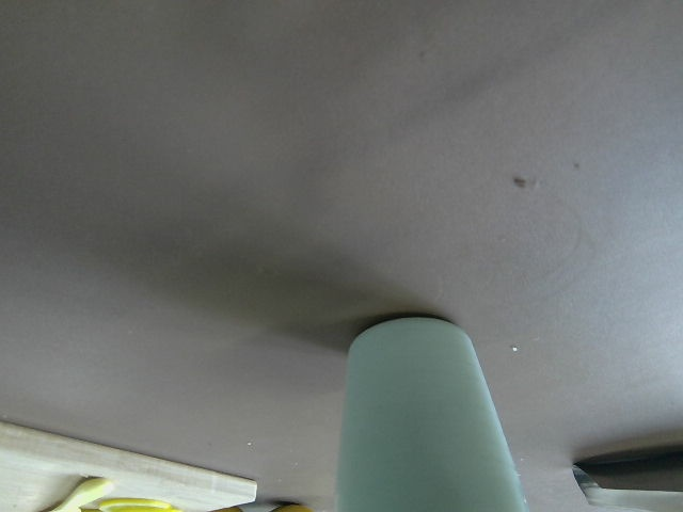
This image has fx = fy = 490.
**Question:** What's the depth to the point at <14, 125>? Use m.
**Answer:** 0.131m

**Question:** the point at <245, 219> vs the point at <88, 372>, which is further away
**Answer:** The point at <88, 372>

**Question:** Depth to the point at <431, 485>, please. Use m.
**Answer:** 0.144m

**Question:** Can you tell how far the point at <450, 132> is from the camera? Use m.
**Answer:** 0.137m

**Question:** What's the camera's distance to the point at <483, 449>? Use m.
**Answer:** 0.155m

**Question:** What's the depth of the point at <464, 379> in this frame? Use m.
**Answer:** 0.182m

